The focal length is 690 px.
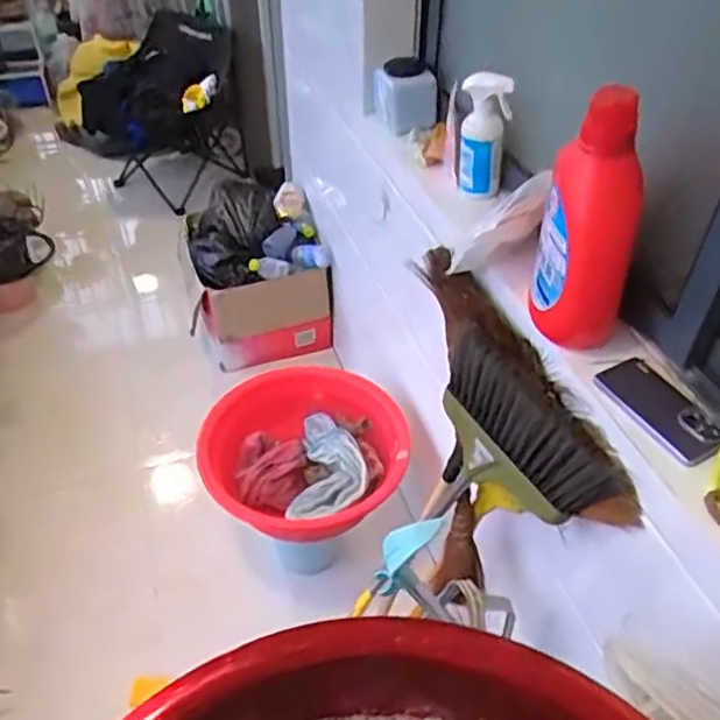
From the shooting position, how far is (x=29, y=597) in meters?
2.307

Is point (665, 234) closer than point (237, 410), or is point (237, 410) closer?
point (665, 234)

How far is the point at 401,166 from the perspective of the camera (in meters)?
1.360

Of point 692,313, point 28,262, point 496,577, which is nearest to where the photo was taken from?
point 692,313

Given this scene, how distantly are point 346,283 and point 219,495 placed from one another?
994mm

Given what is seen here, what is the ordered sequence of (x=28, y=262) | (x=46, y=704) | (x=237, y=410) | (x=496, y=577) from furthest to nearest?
(x=28, y=262) → (x=46, y=704) → (x=237, y=410) → (x=496, y=577)

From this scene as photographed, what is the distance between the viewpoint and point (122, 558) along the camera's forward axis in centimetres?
240.9

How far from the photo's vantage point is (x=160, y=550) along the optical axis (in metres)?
2.423

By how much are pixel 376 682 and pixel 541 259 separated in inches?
22.41

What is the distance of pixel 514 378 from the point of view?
40.17 inches

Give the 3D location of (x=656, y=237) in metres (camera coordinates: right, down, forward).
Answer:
(0.393, -0.163, 0.912)

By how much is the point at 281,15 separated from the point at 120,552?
2.090 meters

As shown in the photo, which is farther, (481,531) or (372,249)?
(372,249)

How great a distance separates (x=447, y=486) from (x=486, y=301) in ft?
1.056

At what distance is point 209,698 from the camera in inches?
22.34

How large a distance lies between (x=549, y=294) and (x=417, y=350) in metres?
1.551

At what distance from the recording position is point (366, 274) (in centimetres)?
227.8

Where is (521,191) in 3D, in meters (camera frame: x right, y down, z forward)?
(0.231, -0.241, 0.984)

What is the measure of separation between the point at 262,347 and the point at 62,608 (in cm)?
112.3

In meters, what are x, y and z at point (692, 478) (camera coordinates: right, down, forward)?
(0.380, 0.135, 0.786)

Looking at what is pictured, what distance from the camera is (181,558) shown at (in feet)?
7.929

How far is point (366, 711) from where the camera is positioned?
0.619 m

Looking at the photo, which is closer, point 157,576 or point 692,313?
point 692,313
